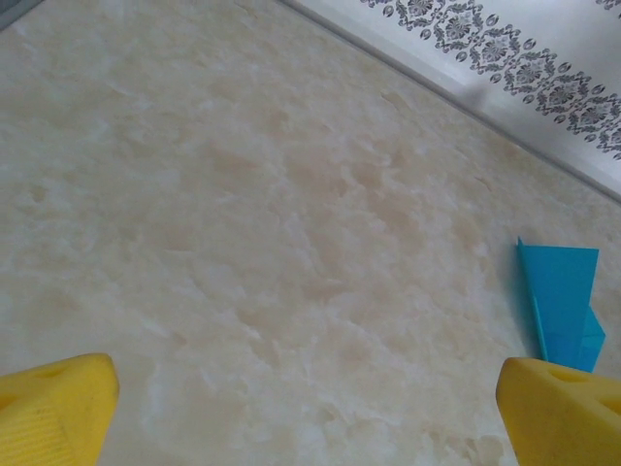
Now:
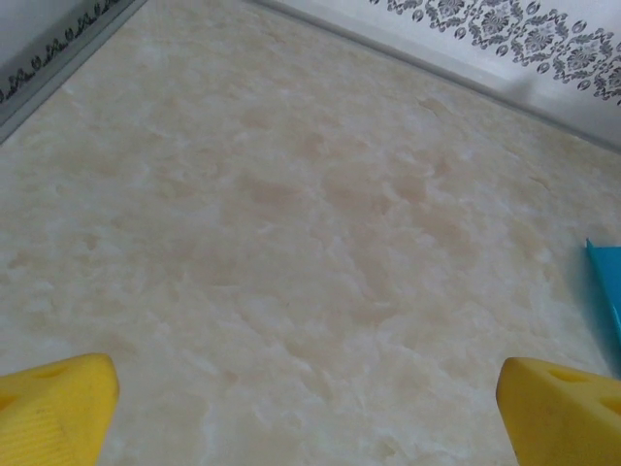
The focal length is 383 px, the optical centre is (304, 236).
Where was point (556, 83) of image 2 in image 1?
[505, 94]
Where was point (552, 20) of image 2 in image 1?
[507, 35]
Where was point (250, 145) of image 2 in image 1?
[215, 114]
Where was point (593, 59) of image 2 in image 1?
[538, 76]
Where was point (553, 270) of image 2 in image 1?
[488, 263]
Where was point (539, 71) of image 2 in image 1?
[492, 81]
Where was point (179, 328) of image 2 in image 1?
[130, 289]
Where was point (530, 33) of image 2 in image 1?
[487, 44]
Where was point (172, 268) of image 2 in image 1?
[125, 228]
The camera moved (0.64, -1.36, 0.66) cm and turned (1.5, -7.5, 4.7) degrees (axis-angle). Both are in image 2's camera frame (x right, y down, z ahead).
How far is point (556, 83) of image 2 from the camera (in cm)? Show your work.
In image 1: (505, 94)
Lens distortion: small
With the camera's turn undone = (505, 94) rotated by (-1.5, 7.5, -4.7) degrees = (558, 75)
Disparity in y = 75 - 83 = -8 px, too small to triangulate
Estimated depth: about 50.3 cm
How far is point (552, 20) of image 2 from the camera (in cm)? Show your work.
In image 1: (507, 35)
Lens distortion: small
With the camera's turn undone = (507, 35) rotated by (-1.5, 7.5, -4.7) degrees = (554, 13)
Disparity in y = 13 - 20 = -7 px, too small to triangulate
Estimated depth: about 44.9 cm
